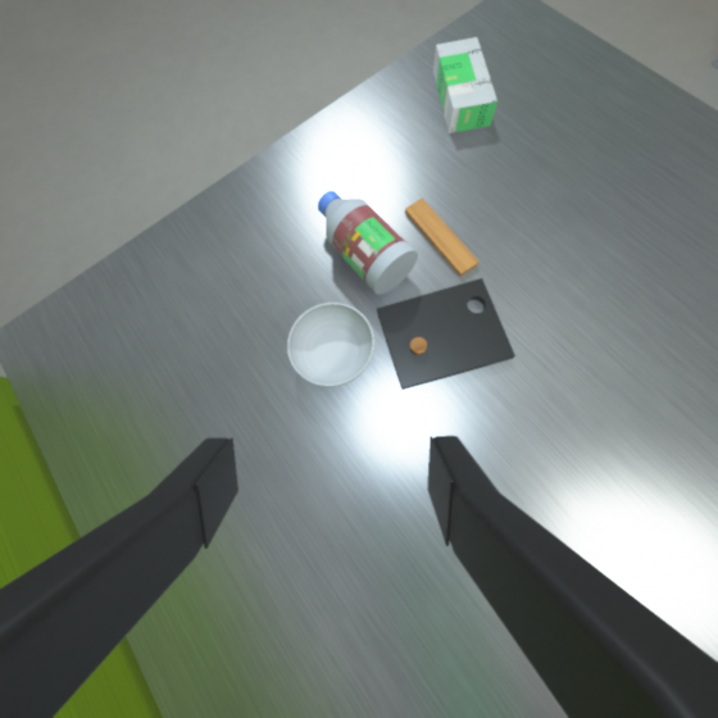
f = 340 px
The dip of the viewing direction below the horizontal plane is 74 deg.
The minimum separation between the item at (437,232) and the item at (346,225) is 4 centimeters.
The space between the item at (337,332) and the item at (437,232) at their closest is 13 centimeters.
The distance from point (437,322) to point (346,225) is 14 centimeters.
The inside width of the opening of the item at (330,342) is 9 centimeters.
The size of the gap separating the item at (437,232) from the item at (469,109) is 11 centimeters.
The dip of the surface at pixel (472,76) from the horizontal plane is 0 deg.
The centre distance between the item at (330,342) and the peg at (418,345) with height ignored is 9 centimeters.
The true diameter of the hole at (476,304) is 2 centimeters.
